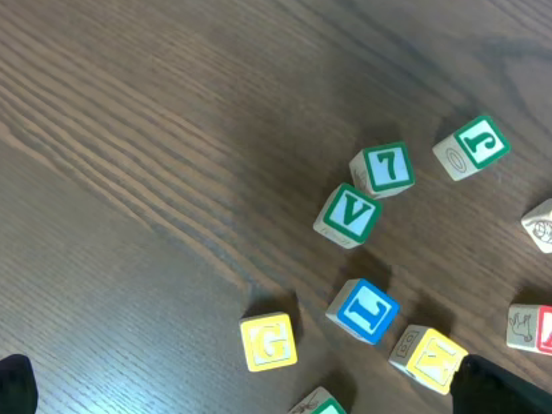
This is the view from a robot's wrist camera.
the yellow cube at pixel [266, 329] width across	3 centimetres
